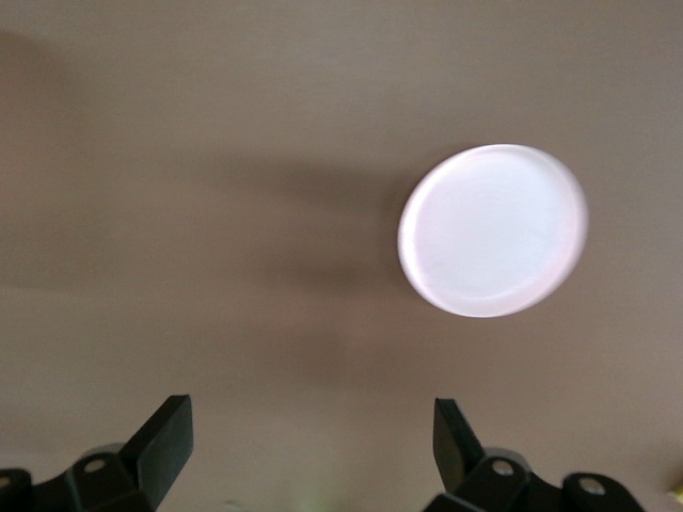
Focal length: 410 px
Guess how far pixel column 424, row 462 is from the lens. 0.555 m
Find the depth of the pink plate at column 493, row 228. 0.437 m
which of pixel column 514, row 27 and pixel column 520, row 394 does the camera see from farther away pixel column 520, row 394
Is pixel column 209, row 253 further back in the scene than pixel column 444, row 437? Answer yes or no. yes
